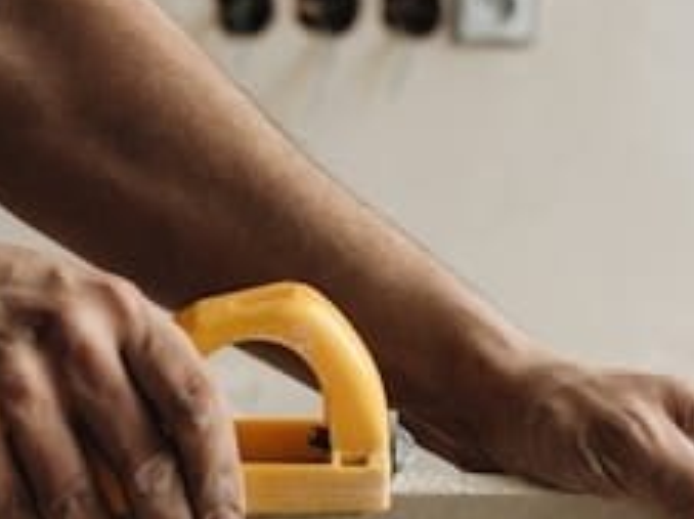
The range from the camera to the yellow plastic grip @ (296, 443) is 110.4 centimetres.
